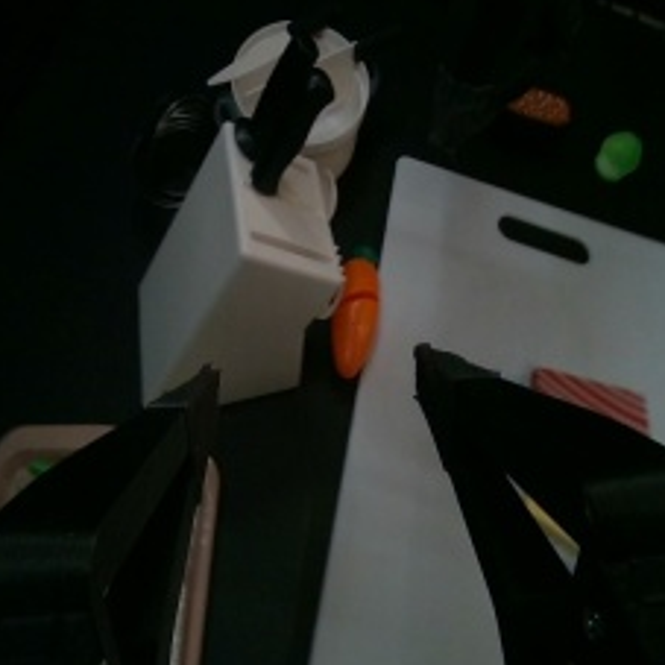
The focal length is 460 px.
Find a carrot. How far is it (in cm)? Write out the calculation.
Position in the image: (358, 311)
Opposite edges: (332, 319), (376, 319)
Size in pixels = 376 - 332 = 44 px
Physical size ≈ 3.2 cm
Depth = focal length · physical size / size in pixels = 460 · 3.2 / 44 = 33.5 cm
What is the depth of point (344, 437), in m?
0.327
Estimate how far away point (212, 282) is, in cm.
24.0
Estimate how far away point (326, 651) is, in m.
0.275
